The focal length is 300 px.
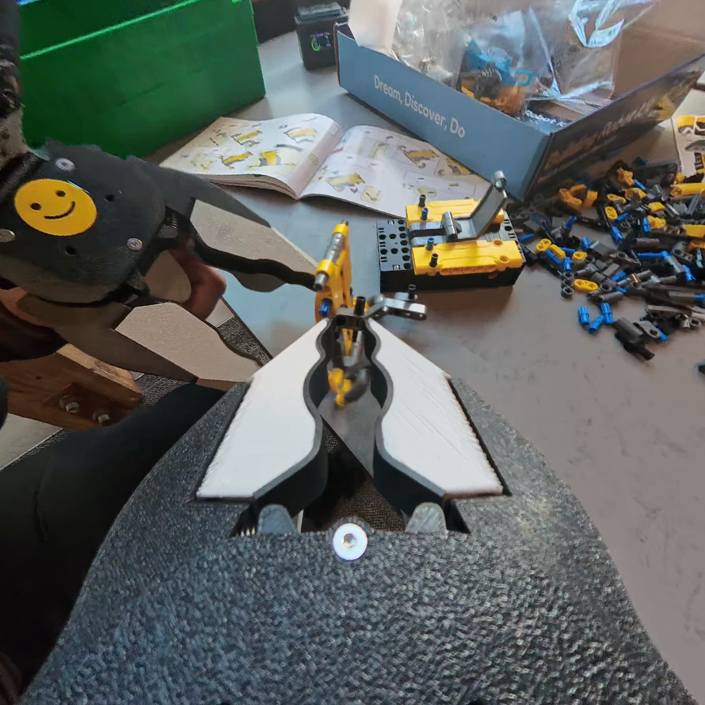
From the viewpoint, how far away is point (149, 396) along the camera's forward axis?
3.156 ft

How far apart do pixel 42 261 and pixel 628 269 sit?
1.175ft

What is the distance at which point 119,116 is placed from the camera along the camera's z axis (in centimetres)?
32.4

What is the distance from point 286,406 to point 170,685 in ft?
0.18

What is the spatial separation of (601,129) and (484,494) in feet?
1.14

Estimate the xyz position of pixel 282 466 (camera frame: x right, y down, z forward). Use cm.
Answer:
(-1.6, 2.6, 6.8)

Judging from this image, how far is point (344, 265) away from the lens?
162 mm

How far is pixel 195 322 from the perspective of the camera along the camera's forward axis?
146 mm

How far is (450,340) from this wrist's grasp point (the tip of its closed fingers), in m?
0.09

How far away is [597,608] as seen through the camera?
0.05 metres

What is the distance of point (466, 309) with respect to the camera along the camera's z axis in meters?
0.23

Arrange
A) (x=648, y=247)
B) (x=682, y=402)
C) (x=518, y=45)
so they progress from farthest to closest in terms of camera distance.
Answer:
(x=518, y=45), (x=648, y=247), (x=682, y=402)

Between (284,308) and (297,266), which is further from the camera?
(284,308)

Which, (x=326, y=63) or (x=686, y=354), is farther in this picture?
(x=326, y=63)

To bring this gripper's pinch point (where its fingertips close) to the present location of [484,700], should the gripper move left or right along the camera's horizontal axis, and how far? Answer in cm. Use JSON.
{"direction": "right", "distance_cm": 1.7}

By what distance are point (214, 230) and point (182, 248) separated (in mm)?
27

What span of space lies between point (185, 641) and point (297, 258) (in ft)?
0.53

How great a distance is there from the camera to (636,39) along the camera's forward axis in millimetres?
315

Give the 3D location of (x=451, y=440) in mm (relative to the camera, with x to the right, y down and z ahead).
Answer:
(25, 22, 75)

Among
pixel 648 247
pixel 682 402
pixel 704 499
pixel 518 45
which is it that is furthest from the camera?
pixel 518 45

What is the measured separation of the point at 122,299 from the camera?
0.14 m

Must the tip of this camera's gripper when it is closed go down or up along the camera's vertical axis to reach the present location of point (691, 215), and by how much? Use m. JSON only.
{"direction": "up", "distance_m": 0.099}

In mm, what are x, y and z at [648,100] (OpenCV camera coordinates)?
(266, -226, 265)

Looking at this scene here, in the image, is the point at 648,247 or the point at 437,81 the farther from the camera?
the point at 437,81

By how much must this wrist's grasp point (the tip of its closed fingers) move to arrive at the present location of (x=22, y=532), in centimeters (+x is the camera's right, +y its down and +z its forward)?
(-28.8, 17.2, 10.6)

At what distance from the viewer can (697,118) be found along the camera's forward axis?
1.058ft
